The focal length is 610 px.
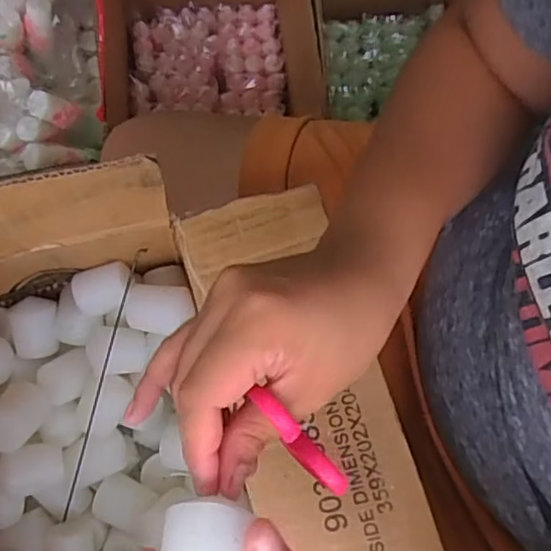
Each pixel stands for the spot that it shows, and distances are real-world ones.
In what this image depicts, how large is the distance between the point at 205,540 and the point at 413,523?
6.78 inches

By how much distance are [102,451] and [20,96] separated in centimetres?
59.3

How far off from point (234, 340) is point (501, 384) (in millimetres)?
193

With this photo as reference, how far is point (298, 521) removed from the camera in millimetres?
360

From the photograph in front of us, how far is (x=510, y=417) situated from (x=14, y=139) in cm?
73.3

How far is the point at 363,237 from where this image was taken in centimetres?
27.8

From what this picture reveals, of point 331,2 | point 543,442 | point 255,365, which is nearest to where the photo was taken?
point 255,365

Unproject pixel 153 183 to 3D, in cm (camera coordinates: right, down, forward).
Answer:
(-7.2, -5.4, 34.7)

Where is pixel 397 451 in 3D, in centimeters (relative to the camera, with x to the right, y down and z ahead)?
(6.9, 10.1, 35.5)

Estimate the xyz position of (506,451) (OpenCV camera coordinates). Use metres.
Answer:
(0.130, 0.100, 0.356)

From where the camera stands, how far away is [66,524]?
1.549 feet

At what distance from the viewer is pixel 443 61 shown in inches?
14.00

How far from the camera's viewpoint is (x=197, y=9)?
0.96 metres

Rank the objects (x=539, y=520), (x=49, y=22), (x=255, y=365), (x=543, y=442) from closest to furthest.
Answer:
(x=255, y=365) → (x=543, y=442) → (x=539, y=520) → (x=49, y=22)

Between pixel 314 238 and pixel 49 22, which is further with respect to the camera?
pixel 49 22

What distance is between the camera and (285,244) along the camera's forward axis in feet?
1.30

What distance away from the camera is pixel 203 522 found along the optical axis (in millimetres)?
219

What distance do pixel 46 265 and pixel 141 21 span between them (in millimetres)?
663

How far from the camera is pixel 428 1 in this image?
101.1 centimetres

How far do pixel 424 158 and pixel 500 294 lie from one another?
10.0 cm

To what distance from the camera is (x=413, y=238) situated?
0.29 metres

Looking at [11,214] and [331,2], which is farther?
[331,2]

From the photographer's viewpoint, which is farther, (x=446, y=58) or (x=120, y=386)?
(x=120, y=386)
